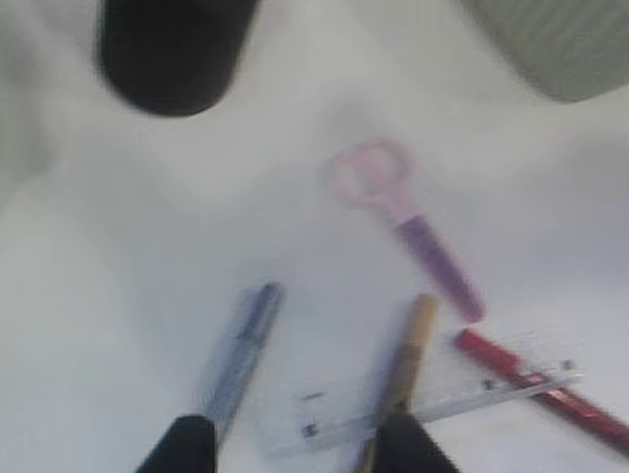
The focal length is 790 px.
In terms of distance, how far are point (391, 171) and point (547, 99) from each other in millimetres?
138

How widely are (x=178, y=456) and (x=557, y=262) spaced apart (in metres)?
0.411

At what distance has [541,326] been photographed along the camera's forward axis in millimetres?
453

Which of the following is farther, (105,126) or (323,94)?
(323,94)

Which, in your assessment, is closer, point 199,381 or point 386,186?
point 199,381

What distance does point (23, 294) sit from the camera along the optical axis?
0.373m

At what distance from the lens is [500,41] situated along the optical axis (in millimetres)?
541

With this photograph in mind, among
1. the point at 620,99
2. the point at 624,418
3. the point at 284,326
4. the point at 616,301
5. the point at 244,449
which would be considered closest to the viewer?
the point at 244,449

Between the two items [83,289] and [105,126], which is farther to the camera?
[105,126]

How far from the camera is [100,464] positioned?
0.349 meters

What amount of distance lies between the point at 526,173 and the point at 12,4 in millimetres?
319

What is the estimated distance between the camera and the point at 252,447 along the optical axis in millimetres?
372

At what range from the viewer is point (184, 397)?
374mm

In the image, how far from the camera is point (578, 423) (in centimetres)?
42.7

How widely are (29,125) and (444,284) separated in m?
0.239

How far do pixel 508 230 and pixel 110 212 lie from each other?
0.232 meters

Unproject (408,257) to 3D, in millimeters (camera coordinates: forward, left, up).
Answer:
(448, -53, -12)

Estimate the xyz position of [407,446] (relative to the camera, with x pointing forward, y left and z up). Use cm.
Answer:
(10.5, -1.2, -2.8)

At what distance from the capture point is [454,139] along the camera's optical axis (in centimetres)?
49.7

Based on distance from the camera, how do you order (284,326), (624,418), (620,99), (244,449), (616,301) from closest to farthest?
(244,449), (284,326), (624,418), (616,301), (620,99)

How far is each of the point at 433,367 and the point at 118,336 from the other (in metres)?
0.162

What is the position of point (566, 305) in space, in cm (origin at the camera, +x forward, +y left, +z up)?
(46.5, -14.5, -4.0)

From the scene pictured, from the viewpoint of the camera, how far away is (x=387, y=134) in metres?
0.484
